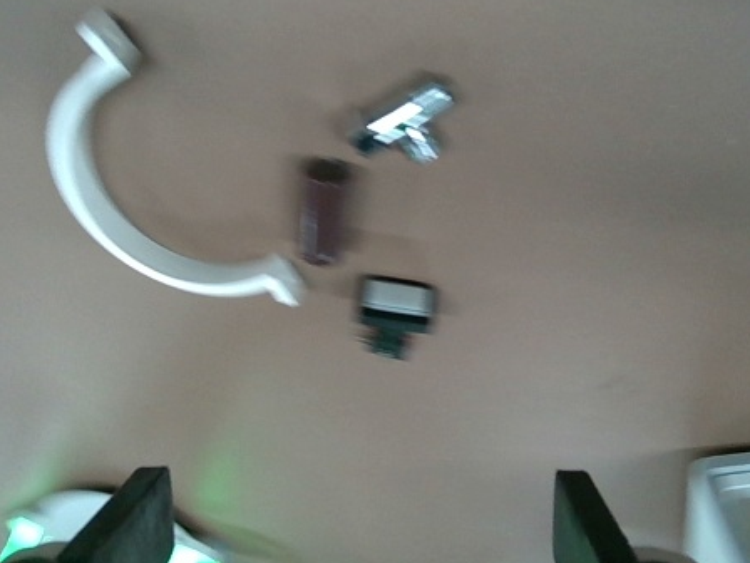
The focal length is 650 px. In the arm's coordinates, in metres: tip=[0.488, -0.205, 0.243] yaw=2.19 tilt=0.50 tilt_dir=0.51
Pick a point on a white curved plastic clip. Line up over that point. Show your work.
White curved plastic clip: at (77, 181)
Where the gripper would land: (406, 136)
Gap right in the picture ≈ -0.199 m
Gap up in the picture ≈ -0.030 m
Picture right, in the arm's axes = (cos(yaw), sin(yaw)) = (cos(2.19), sin(2.19)) = (-0.580, 0.814)
Picture up, in the arm's axes = (-sin(yaw), cos(yaw)) = (-0.814, -0.580)
Move = gap right × picture right + gap up × picture up = -0.199 × (-0.580, 0.814) + (-0.030) × (-0.814, -0.580) = (0.140, -0.145) m
Target = tip + move = (0.488, -0.205) + (0.140, -0.145) = (0.628, -0.350) m
Distance to move = √(0.140² + (-0.145)²) = 0.202 m
Already lined up (within 0.02 m)? 0.202 ≥ 0.02, so no
